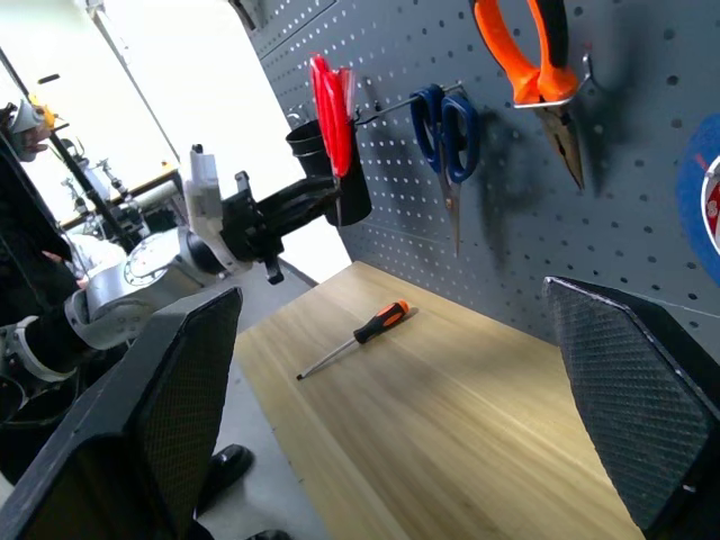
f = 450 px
Could you work out the distance between the screwdriver at (359, 335) and the point at (551, 407)? Answer: about 28.1 centimetres
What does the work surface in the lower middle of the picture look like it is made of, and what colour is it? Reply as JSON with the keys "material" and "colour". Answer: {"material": "wood", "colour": "light brown"}
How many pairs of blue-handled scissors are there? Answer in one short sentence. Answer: There is one pair of blue-handled scissors.
Compare the depth of the point at (559, 101) and the point at (402, 249); which is closer to the camera? Answer: the point at (559, 101)
Could you check which is nearer to the camera, the point at (246, 361) or the point at (551, 407)? Answer: the point at (551, 407)
What distance separates the screwdriver at (359, 335) from the camera? Answer: about 61.9 centimetres
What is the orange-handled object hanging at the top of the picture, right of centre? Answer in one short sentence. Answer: It is a pair of pliers with orange and black handles.
